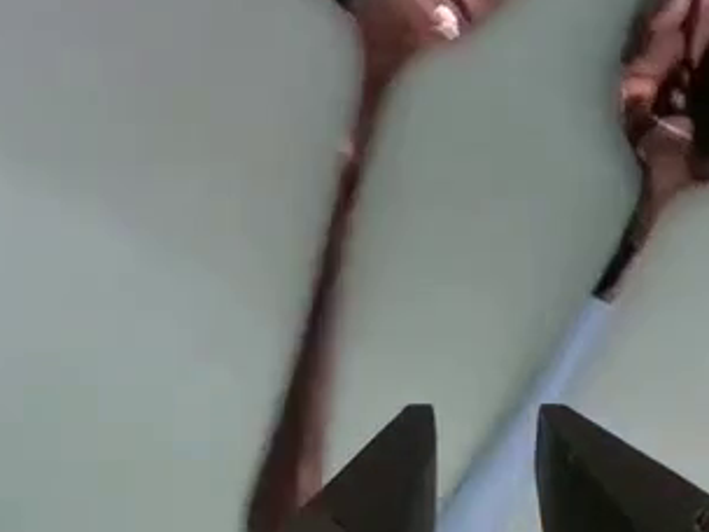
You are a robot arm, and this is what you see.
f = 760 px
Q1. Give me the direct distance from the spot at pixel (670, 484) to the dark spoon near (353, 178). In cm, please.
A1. 8.8

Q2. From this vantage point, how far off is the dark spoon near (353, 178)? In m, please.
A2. 0.147

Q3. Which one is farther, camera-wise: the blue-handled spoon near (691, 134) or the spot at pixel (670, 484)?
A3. blue-handled spoon near (691, 134)

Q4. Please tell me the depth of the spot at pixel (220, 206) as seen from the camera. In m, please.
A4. 0.159

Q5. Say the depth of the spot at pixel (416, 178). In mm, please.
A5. 143

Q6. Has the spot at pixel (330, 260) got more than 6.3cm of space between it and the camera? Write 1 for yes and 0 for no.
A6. 1

